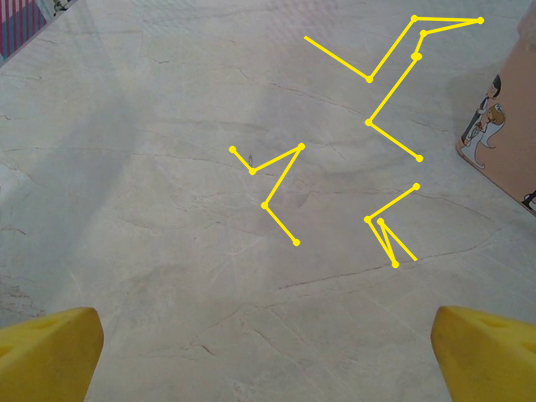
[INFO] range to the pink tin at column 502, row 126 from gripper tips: 161 mm
